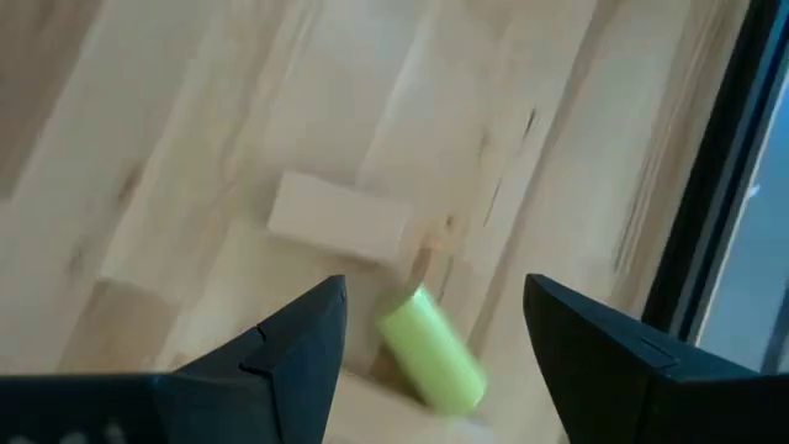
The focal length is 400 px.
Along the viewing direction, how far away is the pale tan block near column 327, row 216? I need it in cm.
18.4 cm.

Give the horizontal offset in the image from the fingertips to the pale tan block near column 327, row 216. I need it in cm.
4.5 cm to the left.

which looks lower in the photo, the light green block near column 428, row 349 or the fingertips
The light green block near column 428, row 349.

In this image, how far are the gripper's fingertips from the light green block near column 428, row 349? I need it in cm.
8.3 cm.

